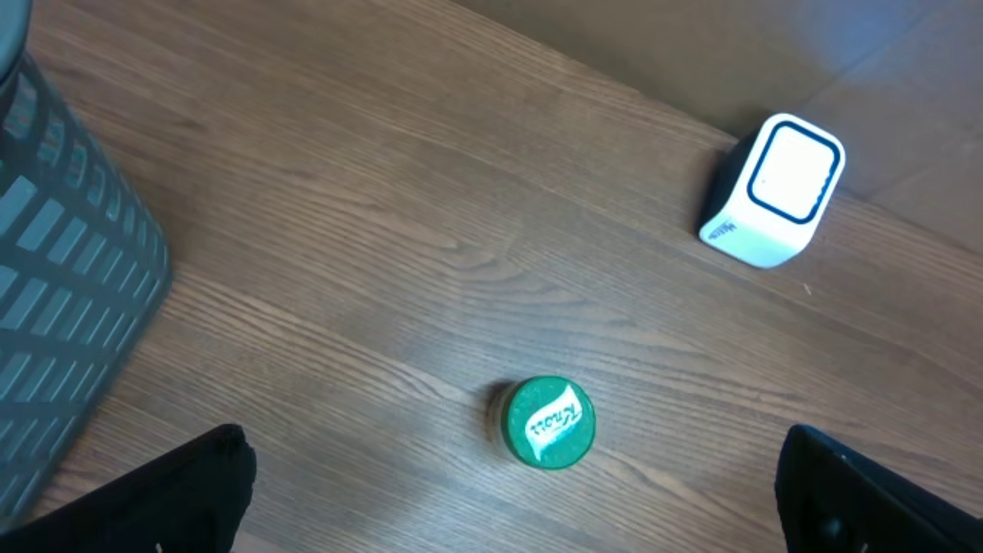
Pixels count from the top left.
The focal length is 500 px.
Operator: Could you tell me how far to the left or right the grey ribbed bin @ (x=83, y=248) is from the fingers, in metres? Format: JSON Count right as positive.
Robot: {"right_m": -0.218}
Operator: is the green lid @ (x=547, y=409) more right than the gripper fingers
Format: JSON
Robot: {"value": true}
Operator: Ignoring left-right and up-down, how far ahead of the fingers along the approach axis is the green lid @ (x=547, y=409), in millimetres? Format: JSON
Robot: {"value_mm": 206}
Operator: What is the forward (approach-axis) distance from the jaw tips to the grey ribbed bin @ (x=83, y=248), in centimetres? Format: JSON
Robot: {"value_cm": 17.2}
